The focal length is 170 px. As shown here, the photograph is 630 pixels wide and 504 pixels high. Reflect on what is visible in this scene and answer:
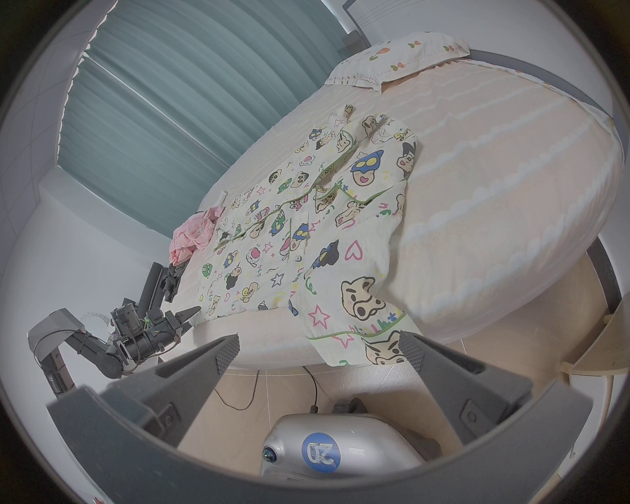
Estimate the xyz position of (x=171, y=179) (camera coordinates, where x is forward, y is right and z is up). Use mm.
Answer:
(1490, -1633, 823)

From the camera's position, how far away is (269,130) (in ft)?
3.520

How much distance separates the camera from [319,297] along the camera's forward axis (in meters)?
0.186

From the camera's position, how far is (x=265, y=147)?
795 millimetres

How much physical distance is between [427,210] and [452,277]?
0.253 ft

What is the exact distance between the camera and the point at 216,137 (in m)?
1.290

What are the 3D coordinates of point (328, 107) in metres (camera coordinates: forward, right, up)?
(0.535, 0.055, 0.558)

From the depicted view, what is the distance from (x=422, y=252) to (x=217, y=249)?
535 mm

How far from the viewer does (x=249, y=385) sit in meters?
0.707

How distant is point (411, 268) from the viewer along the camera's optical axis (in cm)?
15.7

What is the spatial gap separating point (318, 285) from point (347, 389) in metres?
0.528

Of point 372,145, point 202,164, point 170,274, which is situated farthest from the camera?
point 202,164

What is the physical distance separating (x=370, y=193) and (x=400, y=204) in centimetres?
4.5

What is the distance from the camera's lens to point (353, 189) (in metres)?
0.219

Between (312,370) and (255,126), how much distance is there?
1.851 meters

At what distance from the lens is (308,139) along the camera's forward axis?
43.1 cm

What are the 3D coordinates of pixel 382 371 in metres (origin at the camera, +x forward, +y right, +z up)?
(0.451, 0.215, -0.379)

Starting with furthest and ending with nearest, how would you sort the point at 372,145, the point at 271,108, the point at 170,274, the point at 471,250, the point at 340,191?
the point at 271,108
the point at 170,274
the point at 372,145
the point at 340,191
the point at 471,250

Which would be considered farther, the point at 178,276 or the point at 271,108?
the point at 271,108

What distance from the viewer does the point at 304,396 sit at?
540 mm

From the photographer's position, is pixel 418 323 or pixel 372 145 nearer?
pixel 418 323

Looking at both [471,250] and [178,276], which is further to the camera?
[178,276]

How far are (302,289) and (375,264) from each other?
9.3cm
